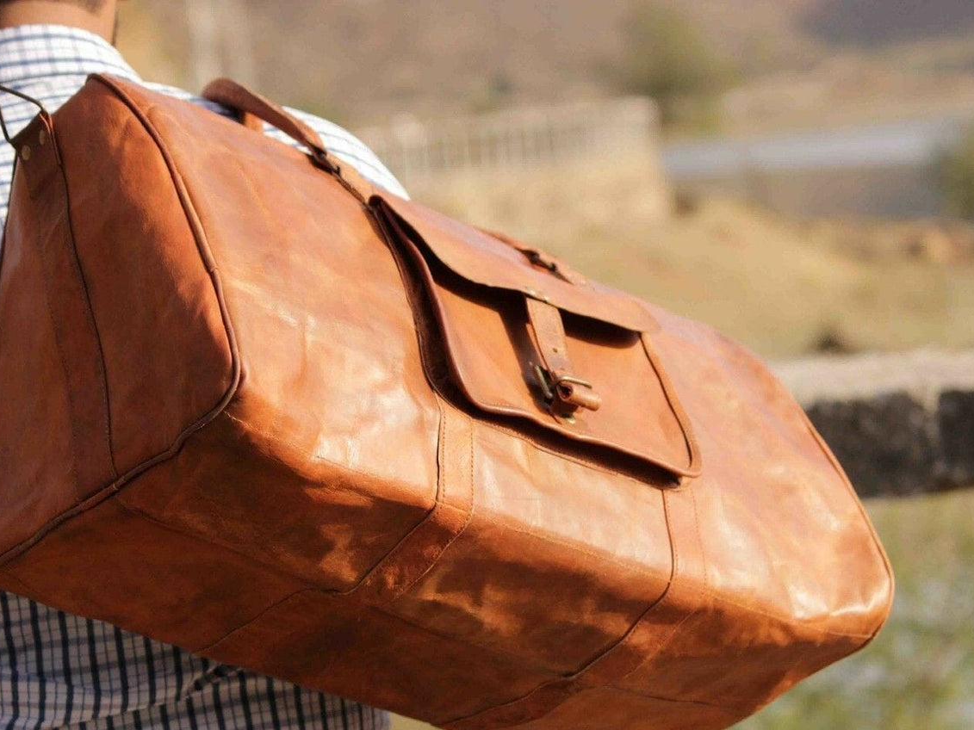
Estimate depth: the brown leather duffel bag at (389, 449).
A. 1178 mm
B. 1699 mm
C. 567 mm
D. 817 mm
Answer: A
